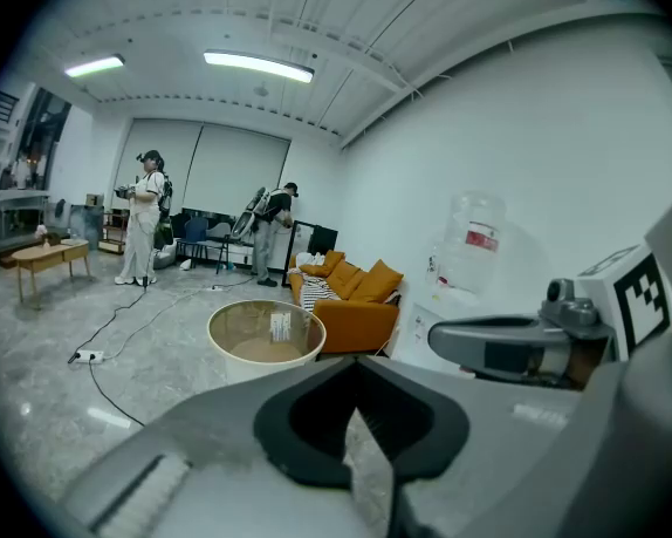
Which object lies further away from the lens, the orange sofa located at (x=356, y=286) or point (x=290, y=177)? Point (x=290, y=177) is further.
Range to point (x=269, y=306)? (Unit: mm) That's 1106 mm.
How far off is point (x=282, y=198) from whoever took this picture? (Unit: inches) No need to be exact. About 91 in from the camera.
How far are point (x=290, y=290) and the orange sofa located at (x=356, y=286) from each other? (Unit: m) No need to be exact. Around 1.33 m.
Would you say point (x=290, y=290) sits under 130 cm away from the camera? No.
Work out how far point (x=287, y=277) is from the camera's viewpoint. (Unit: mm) 2570 mm.
